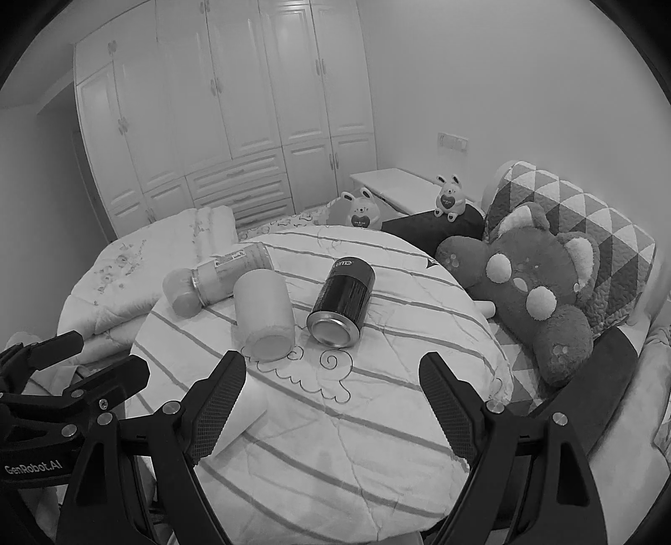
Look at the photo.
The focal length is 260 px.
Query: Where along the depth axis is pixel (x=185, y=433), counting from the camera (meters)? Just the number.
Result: 0.061
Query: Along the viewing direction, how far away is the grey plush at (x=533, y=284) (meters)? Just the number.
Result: 0.556
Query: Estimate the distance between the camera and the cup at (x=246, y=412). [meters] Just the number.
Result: 0.217
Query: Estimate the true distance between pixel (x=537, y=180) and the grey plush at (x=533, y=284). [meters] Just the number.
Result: 0.415
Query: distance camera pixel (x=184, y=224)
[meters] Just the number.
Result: 1.225
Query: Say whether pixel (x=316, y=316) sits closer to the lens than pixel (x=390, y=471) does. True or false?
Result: False.
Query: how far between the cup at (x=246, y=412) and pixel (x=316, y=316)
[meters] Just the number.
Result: 0.130
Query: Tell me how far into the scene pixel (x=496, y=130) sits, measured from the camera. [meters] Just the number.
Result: 0.836
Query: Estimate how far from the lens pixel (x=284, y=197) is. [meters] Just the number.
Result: 1.994
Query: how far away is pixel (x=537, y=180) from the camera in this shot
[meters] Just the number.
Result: 0.637
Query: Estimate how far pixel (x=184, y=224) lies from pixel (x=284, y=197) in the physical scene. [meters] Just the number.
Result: 0.960
